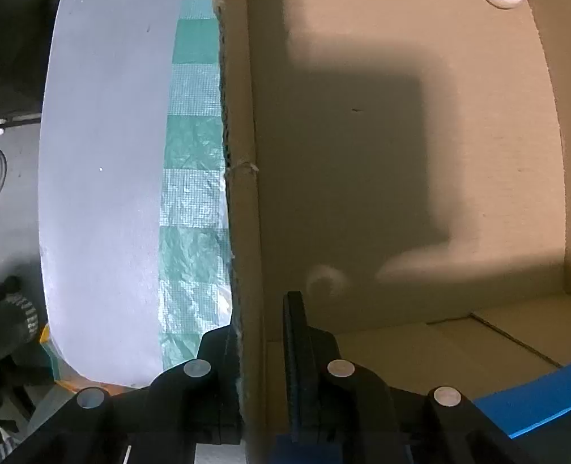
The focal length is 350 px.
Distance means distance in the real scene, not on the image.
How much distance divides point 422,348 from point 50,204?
22.0 centimetres

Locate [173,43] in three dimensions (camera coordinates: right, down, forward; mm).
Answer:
(-63, -107, 169)

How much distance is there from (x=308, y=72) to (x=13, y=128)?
1.11 meters

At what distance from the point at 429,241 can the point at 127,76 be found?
0.645 ft

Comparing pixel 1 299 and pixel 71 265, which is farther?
pixel 1 299

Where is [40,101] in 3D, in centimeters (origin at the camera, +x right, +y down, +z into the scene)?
(-58.4, -30.6, 63.4)

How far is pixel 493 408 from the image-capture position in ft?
0.31

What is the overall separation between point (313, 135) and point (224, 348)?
122 mm

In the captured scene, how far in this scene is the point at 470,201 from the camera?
7.28 inches

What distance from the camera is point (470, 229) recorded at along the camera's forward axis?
0.19 m

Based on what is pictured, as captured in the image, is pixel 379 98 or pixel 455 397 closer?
pixel 455 397

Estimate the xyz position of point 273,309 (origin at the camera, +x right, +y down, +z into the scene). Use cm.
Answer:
(-0.6, 4.1, 18.2)

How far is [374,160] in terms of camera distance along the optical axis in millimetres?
180

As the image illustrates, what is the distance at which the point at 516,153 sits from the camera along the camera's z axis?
185mm

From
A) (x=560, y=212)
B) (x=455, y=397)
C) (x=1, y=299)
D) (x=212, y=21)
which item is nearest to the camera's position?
(x=455, y=397)

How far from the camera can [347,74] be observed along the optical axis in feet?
0.57

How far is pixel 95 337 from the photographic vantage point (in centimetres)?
17.9

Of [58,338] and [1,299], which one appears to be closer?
[58,338]

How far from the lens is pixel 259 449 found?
8.2 centimetres

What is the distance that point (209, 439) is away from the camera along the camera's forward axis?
2.76 inches

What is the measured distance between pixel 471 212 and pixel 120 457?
203mm

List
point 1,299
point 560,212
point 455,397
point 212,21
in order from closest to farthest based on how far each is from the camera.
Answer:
point 455,397, point 212,21, point 560,212, point 1,299
